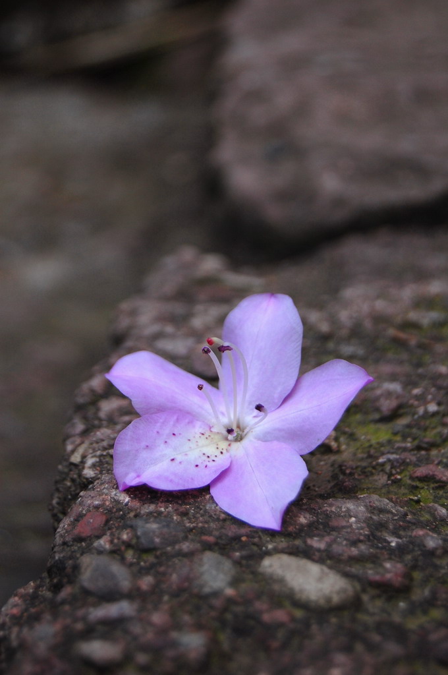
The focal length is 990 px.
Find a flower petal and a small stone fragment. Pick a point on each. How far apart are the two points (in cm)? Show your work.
Flower petal: at (264, 347), depth ≈ 19.7 cm
Small stone fragment: at (310, 582), depth ≈ 16.3 cm
Gap across the image ≈ 3.9 cm
Depth gap = 19.7 - 16.3 = 3.4 cm
Total distance = sqrt(gap across the image^2 + depth gap^2) = sqrt(3.9^2 + 3.4^2) = 5.2 cm
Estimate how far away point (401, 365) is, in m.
0.220
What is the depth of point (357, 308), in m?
0.239
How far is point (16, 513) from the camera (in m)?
0.249
